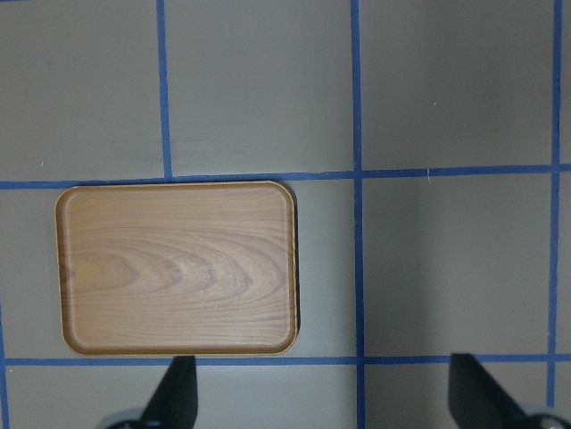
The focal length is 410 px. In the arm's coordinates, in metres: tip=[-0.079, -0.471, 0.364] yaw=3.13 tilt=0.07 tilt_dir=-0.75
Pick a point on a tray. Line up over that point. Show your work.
Tray: pixel (179, 269)
Where the gripper would land: (313, 244)
Gap right in the image ≈ -0.175 m
Gap up in the image ≈ -0.032 m
Image right, in the arm's axes = (cos(yaw), sin(yaw)) = (cos(3.13), sin(3.13)) = (-1.000, 0.012)
Image up, in the arm's axes = (-sin(yaw), cos(yaw)) = (-0.012, -1.000)
Move = gap right · image right + gap up · image up = -0.175 · (-1.000, 0.012) + (-0.032) · (-0.012, -1.000) = (0.175, 0.030) m
Goal = tip + move = (-0.079, -0.471) + (0.175, 0.030) = (0.096, -0.441) m
Distance to move = √(0.175² + 0.030²) = 0.178 m
Lined up to begin with (within 0.02 m)? 0.178 ≥ 0.02, so no
